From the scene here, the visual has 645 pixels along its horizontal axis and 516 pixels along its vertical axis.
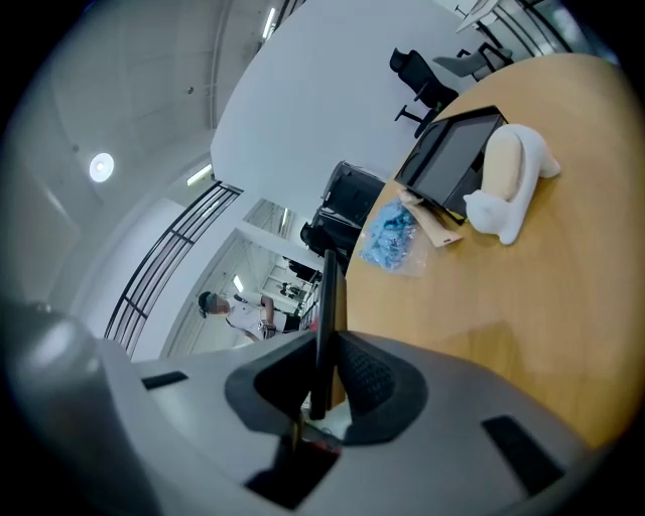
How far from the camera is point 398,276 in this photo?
346 mm

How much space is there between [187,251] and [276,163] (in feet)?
7.21

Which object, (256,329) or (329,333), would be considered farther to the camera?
(256,329)

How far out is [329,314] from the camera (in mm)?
103

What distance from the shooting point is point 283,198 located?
113.10 inches

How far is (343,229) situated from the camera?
7.967ft

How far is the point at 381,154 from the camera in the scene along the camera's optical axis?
1797 millimetres

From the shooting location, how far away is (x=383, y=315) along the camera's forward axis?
1.108 ft

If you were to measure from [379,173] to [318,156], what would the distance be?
934mm

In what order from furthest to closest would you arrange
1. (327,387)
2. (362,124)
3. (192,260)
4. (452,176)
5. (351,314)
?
(192,260) → (362,124) → (351,314) → (452,176) → (327,387)

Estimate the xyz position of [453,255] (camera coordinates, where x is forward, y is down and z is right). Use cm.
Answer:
(21.6, -0.2, 21.7)

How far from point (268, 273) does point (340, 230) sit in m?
3.48

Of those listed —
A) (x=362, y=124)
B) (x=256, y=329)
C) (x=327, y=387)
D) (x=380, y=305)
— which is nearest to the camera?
(x=327, y=387)

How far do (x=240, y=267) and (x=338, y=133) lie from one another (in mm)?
3650

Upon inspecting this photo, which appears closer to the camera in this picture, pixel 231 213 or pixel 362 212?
pixel 362 212

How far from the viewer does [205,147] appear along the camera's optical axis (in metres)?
3.04

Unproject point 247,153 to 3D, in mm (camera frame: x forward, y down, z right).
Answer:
(2206, -1817, -1380)

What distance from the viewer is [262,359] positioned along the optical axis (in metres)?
0.06

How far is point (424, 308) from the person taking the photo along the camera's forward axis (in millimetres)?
233

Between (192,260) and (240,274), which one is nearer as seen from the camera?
(192,260)

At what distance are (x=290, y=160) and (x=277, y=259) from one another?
11.393 ft

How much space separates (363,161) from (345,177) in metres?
0.61

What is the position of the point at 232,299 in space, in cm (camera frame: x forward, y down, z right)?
(140.9, 45.0, -97.3)
